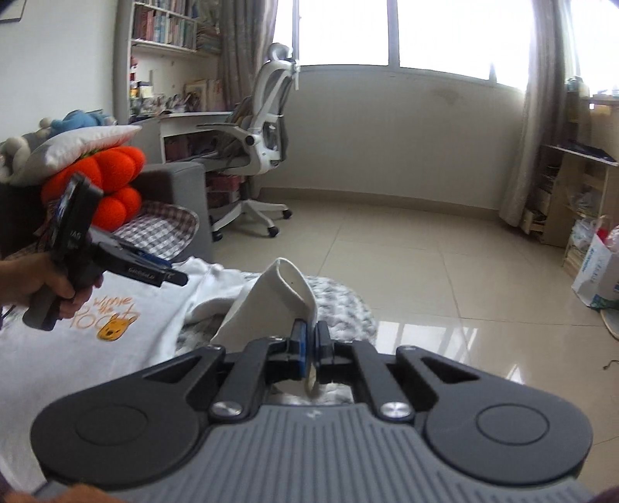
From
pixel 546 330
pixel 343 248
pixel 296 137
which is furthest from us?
pixel 296 137

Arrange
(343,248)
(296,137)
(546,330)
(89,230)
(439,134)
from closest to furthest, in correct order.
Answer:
(89,230), (546,330), (343,248), (439,134), (296,137)

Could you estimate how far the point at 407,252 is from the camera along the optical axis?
4.797 ft

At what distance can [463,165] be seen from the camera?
1866mm

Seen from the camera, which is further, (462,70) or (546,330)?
(462,70)

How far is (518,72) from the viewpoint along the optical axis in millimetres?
1423

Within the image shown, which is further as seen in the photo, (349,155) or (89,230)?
(349,155)

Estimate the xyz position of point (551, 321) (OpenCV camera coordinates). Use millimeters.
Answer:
(1018, 271, 878)

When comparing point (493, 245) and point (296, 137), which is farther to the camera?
point (296, 137)

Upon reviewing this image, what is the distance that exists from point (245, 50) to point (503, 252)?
2.274 metres

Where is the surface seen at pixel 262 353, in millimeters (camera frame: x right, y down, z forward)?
(-15, 30, 86)

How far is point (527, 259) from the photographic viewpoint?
1.382 meters

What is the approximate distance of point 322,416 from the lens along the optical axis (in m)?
0.054

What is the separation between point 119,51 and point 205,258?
134.5 centimetres

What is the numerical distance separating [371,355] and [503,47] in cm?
254.2

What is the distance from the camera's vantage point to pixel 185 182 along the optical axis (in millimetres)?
850

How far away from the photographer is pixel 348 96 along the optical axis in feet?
6.205

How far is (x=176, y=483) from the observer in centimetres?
3.3

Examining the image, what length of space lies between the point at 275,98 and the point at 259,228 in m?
0.779

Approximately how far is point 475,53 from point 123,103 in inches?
94.24

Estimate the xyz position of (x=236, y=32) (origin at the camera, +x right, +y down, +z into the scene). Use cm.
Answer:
(-57.4, -172.7, 165.3)

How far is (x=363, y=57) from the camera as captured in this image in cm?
175.6

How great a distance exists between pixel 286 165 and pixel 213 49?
1164 millimetres
